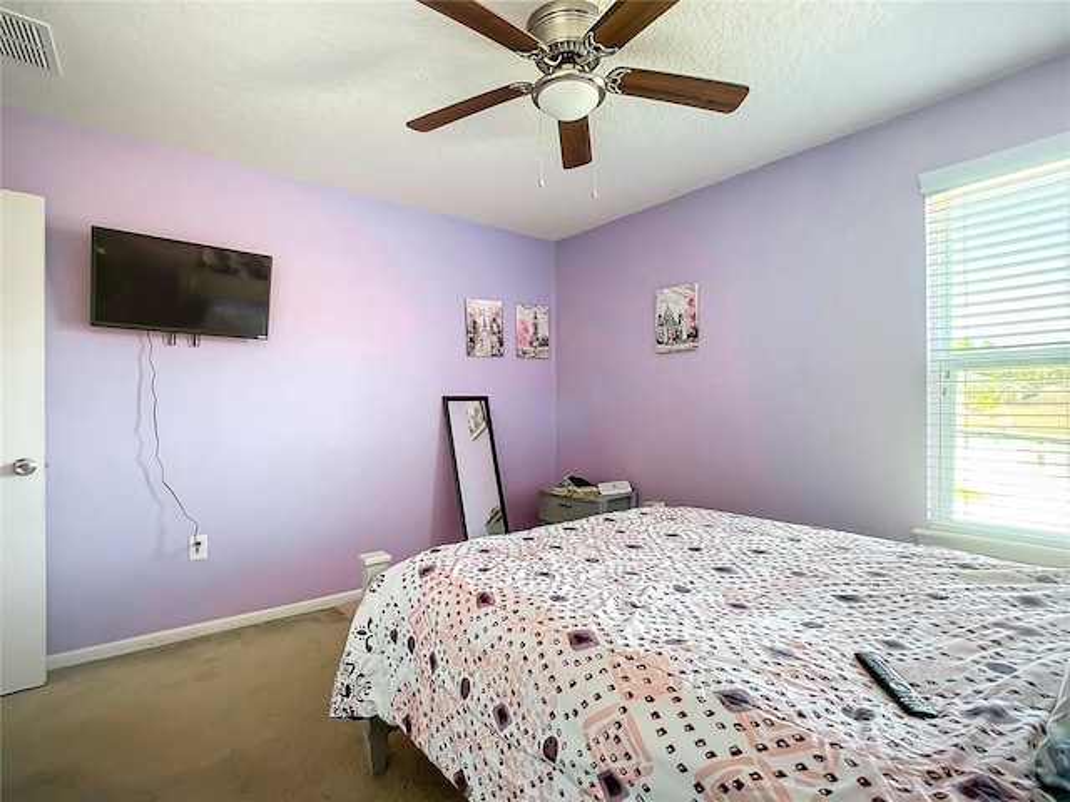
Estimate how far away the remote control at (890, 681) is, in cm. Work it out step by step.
Edge pixels: (861, 651), (926, 718)
True size across the line of sight ≈ 17.3 cm
Apparent size = sqrt((926 - 861)^2 + (718 - 651)^2) = 93 px
Focal length ≈ 520 px
Depth = focal length * true size / apparent size = 520 * 17.3 / 93 = 96.7 cm
